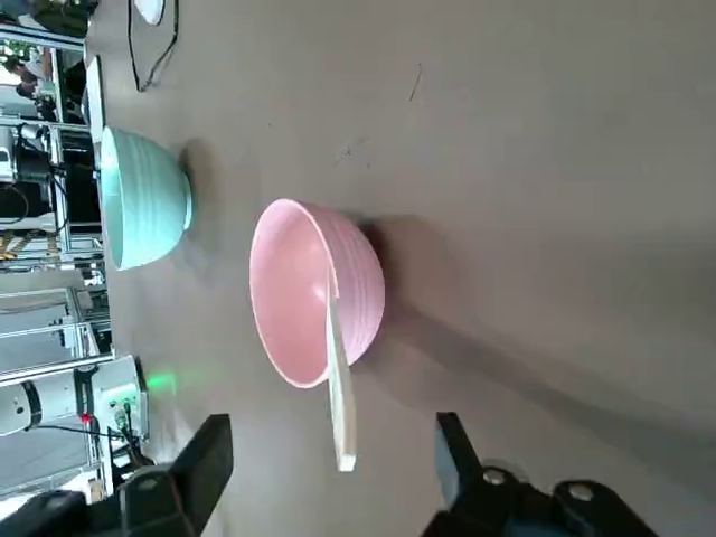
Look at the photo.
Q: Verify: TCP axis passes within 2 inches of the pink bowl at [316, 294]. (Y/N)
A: Y
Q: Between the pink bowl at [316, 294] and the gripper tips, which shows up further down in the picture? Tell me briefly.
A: The gripper tips are further down in the picture.
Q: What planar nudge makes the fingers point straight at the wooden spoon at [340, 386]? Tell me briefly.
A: 0.1 inches right and 0.6 inches up in the gripper's frame.
